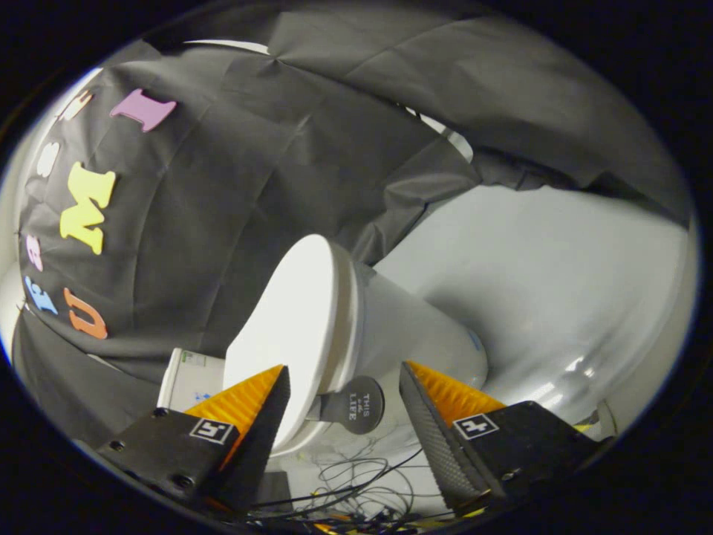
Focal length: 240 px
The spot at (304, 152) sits 753 mm from the camera.
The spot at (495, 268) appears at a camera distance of 544 mm.
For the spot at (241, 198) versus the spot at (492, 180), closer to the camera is the spot at (492, 180).
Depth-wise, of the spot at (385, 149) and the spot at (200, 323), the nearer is the spot at (385, 149).
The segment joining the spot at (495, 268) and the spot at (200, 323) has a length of 1211 mm.
